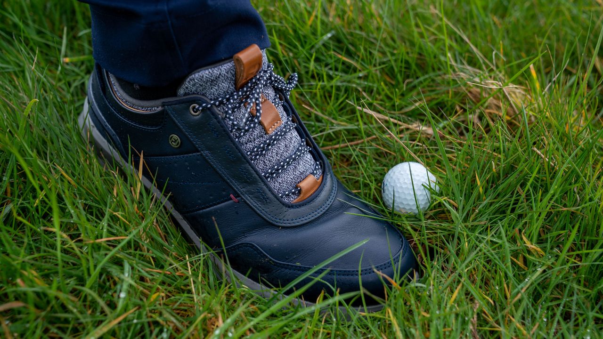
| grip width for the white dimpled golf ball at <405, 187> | 43 mm |
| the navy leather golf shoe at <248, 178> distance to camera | 411 mm |
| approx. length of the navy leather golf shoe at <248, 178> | 258 mm |
